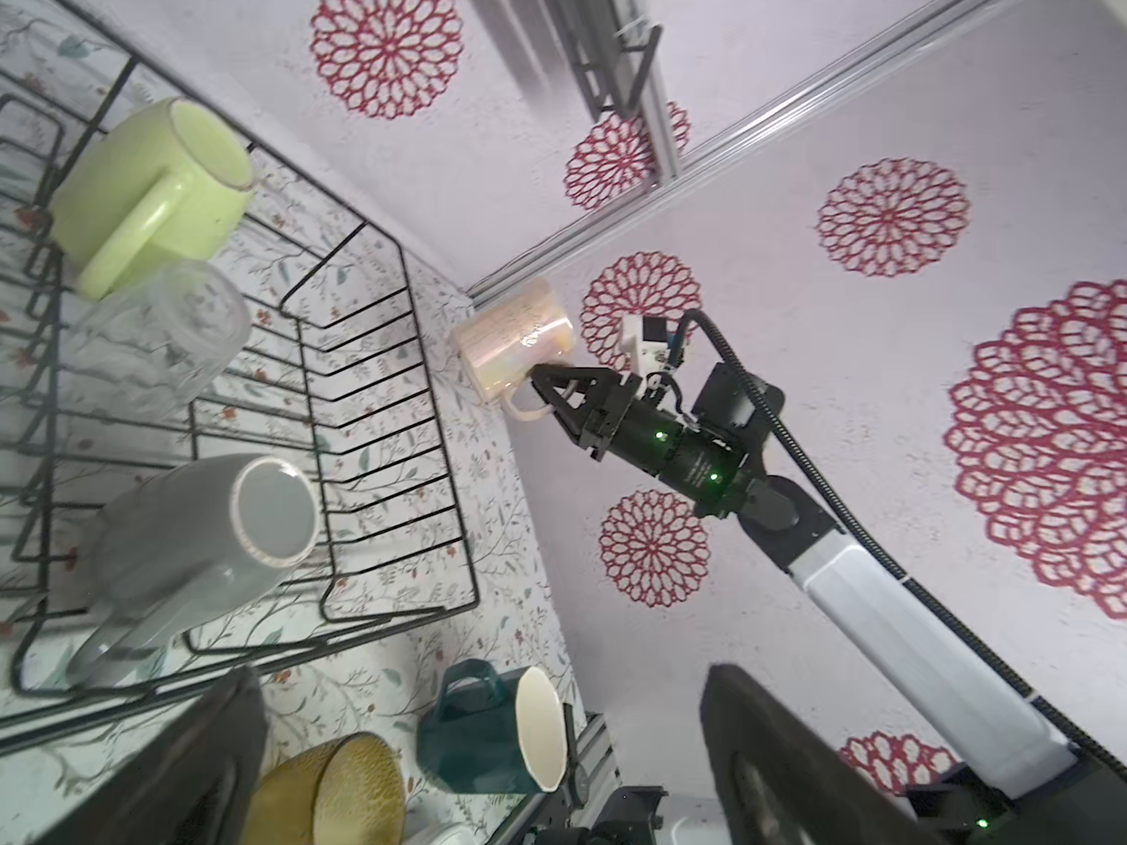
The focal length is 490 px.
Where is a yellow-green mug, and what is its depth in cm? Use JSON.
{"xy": [149, 202], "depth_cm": 26.6}
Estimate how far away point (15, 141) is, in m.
0.311
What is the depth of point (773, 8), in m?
0.618
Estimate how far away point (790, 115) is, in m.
0.754
